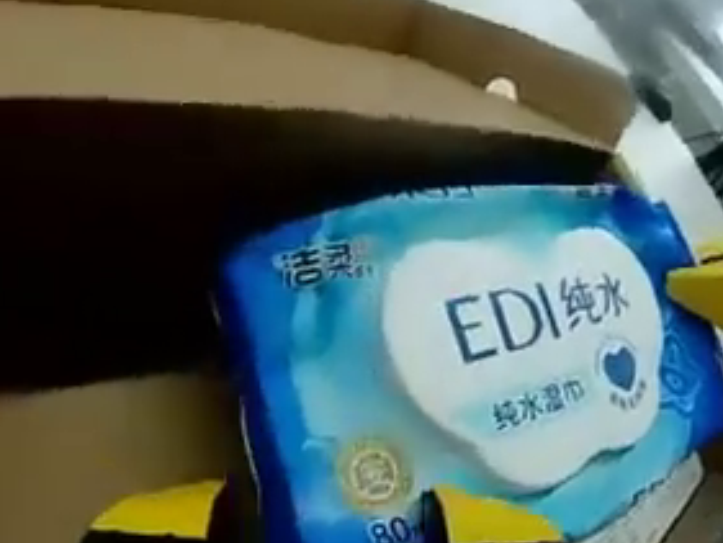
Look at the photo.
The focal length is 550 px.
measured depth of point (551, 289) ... 155 mm
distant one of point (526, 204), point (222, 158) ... point (526, 204)
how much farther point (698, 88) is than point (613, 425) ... 1618 mm
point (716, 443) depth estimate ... 192 mm
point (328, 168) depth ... 141 mm
